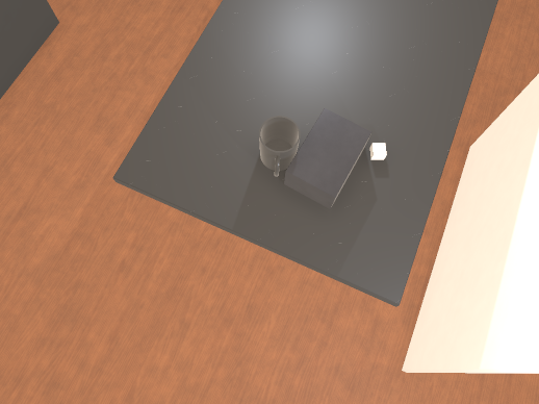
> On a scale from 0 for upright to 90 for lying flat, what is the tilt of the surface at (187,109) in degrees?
90 deg
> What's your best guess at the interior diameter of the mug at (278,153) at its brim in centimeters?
7.9 cm
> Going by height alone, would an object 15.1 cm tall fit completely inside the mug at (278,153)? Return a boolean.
false
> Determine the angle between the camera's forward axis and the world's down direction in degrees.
19 deg
